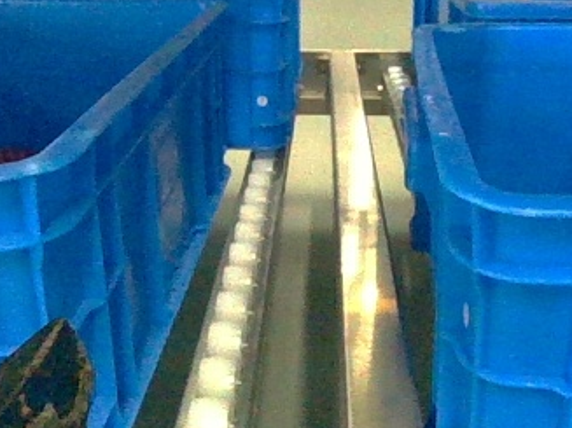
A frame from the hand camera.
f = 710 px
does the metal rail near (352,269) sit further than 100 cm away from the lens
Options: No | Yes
No
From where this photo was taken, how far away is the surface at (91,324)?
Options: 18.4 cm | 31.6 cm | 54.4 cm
31.6 cm
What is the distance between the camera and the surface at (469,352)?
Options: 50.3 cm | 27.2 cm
27.2 cm
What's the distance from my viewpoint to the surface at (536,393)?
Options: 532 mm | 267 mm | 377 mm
267 mm
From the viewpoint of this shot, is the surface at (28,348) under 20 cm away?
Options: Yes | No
Yes
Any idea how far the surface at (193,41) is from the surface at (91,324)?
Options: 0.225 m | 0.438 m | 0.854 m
0.225 m
